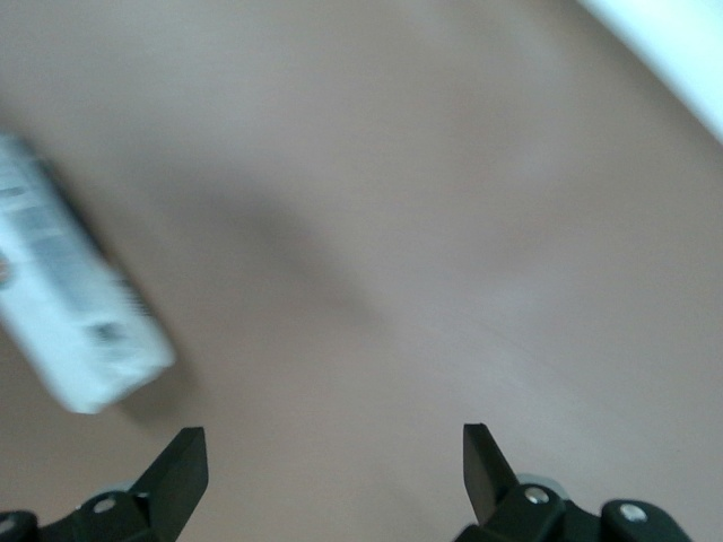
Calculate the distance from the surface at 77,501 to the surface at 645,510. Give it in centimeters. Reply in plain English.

The actual distance between the surface at 77,501 and the surface at 645,510 is close to 42.3 centimeters.

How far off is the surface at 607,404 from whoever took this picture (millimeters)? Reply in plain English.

From the lens, the surface at 607,404 is about 351 millimeters away.

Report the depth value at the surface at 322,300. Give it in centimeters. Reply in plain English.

The distance from the camera to the surface at 322,300 is 35.4 centimeters.

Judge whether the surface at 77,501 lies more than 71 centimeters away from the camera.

No.

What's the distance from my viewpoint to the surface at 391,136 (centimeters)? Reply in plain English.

In camera coordinates, the surface at 391,136 has a depth of 35.0 centimeters.

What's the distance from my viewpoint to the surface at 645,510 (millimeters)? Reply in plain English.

Measured from the camera, the surface at 645,510 is 94 millimeters away.

